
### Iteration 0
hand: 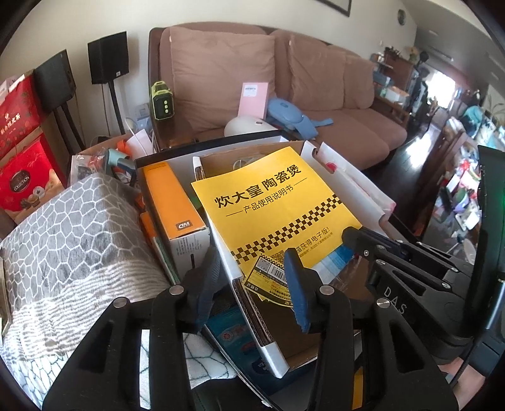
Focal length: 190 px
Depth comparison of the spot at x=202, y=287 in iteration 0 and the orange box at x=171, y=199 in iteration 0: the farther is the orange box at x=171, y=199 in iteration 0.

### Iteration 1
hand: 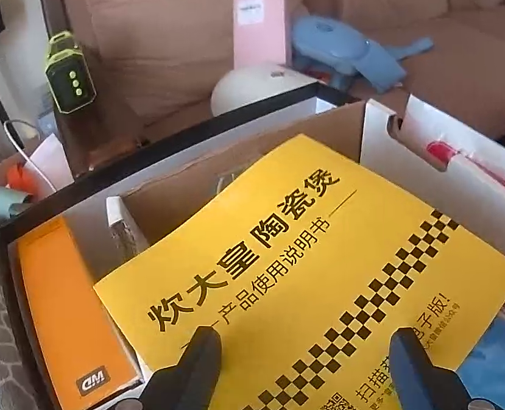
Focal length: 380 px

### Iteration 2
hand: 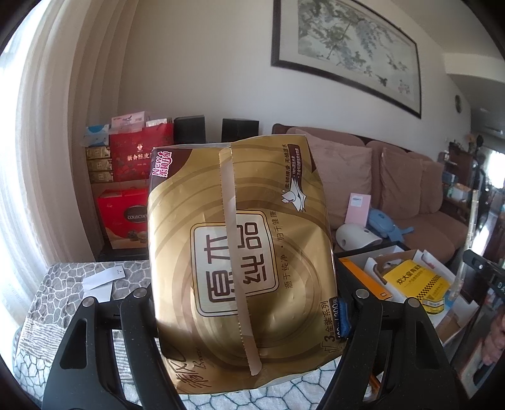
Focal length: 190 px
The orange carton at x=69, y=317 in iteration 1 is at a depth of 15.8 centimeters.
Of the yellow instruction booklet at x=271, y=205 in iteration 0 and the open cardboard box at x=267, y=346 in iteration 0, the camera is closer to the open cardboard box.
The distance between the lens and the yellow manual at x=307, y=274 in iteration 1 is 13.5 centimeters.
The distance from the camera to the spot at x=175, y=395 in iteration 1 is 8.0 centimeters.
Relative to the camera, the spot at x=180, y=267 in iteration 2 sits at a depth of 7.2 centimeters.
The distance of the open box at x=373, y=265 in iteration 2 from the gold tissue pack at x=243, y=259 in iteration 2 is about 35.6 centimeters.
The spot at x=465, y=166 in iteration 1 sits 17.5 centimeters from the camera.
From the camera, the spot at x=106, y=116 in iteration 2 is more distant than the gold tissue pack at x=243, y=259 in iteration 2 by 61.7 centimeters.
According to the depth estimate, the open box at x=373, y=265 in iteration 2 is 31.4 centimeters from the camera.
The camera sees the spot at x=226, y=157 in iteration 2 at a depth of 9.3 centimeters.
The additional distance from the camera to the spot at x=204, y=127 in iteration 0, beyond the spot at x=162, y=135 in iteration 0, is 30.1 centimeters.
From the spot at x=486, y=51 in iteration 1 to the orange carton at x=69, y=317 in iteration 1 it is 117.2 centimeters.
